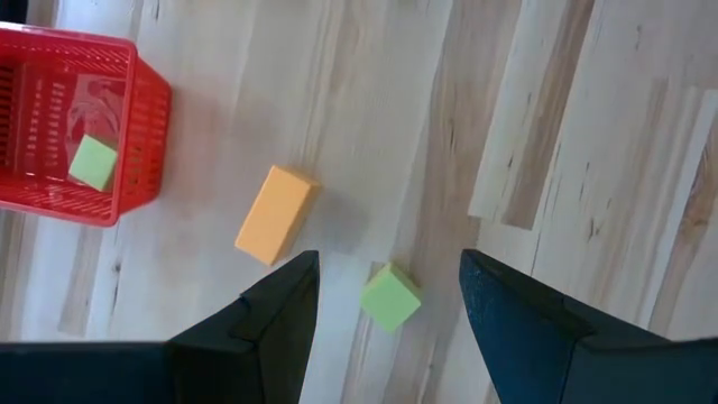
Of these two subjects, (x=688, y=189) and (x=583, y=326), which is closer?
(x=583, y=326)

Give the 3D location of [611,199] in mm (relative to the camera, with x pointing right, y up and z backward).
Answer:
(166, 4, -239)

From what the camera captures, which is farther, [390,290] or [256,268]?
[256,268]

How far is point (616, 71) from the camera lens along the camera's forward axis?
233mm

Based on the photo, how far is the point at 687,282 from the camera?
236 millimetres

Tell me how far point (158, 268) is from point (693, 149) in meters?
0.38

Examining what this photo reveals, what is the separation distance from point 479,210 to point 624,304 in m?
0.12

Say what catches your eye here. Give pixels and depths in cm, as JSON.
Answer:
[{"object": "green cube", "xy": [92, 163], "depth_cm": 24.7}, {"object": "orange bar", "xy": [275, 213], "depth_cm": 23.7}]

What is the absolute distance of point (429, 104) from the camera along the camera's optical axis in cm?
24.9

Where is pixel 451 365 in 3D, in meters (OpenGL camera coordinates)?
(0.064, -0.114, -0.259)

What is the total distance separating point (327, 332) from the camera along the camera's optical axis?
0.27 meters

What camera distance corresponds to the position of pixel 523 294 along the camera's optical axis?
75 mm

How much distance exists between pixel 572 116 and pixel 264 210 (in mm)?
213

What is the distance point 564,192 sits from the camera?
0.794 feet

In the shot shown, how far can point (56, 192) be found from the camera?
0.856ft

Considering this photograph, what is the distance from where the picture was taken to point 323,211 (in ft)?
0.86

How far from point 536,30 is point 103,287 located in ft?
1.22

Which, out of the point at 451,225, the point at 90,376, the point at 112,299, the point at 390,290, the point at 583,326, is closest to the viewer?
the point at 90,376
